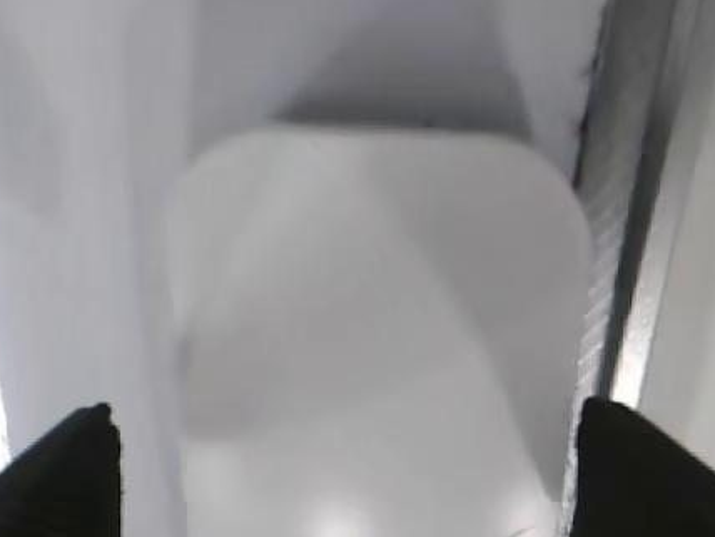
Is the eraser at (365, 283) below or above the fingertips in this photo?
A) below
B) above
B)
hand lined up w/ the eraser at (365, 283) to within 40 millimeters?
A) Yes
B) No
A)
